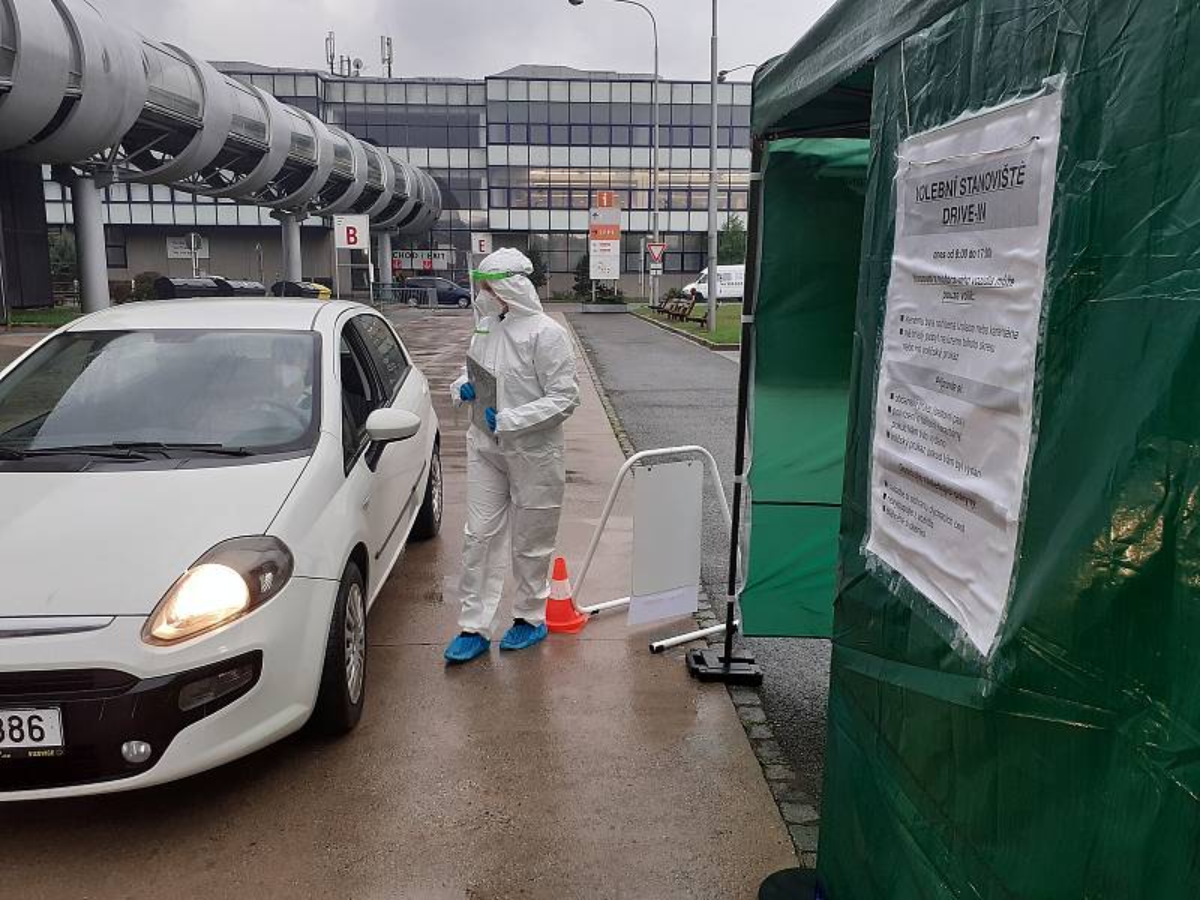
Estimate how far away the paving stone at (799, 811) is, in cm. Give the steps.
Edge pixels: (779, 811), (818, 814)
True span ≈ 13.8 cm
Span in pixels = √((818 - 779)² + (814 - 811)²) = 39 px
Focal length ≈ 950 px
Distance = focal length · true span / span in pixels = 950 · 13.8 / 39 = 336.2 cm
